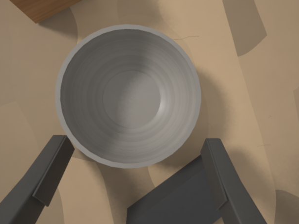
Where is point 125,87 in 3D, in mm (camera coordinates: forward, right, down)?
(124, -20, -20)

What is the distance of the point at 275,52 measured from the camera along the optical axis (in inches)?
5.58

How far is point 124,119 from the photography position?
124mm

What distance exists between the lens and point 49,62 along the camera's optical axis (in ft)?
0.401

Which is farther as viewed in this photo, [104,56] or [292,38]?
[292,38]

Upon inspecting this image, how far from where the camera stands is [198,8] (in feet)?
0.440

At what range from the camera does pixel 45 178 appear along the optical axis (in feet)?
0.277

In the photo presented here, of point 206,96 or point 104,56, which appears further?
point 206,96

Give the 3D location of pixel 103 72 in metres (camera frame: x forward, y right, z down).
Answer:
(0.117, -0.036, -0.031)

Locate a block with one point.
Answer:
[175,206]

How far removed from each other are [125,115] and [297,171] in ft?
0.557

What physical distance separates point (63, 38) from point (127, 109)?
79 mm

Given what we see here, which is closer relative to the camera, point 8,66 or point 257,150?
point 8,66

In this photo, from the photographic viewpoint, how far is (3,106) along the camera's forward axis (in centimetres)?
11.9

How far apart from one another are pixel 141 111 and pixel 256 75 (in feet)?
0.372

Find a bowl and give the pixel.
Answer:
(127, 96)

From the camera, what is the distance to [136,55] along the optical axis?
116mm

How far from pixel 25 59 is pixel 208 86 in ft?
0.507

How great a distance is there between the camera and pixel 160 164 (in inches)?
5.17
